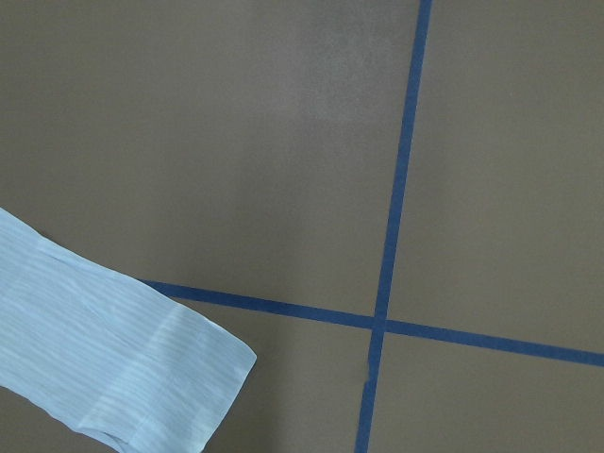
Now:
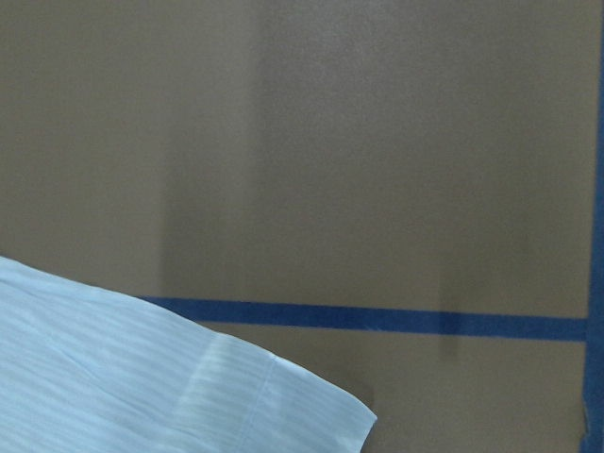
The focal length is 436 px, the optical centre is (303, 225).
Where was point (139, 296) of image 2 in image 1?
[137, 279]
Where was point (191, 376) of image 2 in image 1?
[159, 326]
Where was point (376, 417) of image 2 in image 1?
[256, 357]
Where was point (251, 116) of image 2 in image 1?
[214, 190]
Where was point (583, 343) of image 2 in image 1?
[370, 330]
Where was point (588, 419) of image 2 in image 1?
[370, 372]
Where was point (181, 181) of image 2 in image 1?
[171, 219]
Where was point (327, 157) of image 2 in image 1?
[251, 216]
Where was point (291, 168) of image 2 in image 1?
[231, 220]
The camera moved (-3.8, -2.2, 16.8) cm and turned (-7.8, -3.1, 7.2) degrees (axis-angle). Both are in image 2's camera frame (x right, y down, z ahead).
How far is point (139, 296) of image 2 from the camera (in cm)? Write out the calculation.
In image 1: (137, 279)
Lens distortion: small
With the camera's turn undone = (137, 279) rotated by (7.8, 3.1, -7.2) degrees = (169, 237)
Disparity in y = 237 - 296 = -59 px
Pixels from centre = 237 - 225 = 12 px
Depth = (focal length * move down - pixels from centre * move ahead) / disparity = (436 * (-2.2) - 12 * 16.8) / (-59) = (-959.2 - 201.6) / (-59) = -1160.8 / (-59) = 19.7 cm
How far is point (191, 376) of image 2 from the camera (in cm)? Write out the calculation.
In image 1: (159, 326)
Lens distortion: small
With the camera's turn undone = (159, 326) rotated by (7.8, 3.1, -7.2) degrees = (197, 279)
Disparity in y = 279 - 376 = -97 px
Pixels from centre = 279 - 225 = 54 px
Depth = (focal length * move down - pixels from centre * move ahead) / disparity = (436 * (-2.2) - 54 * 16.8) / (-97) = (-959.2 - 907.2) / (-97) = -1866.4 / (-97) = 19.2 cm
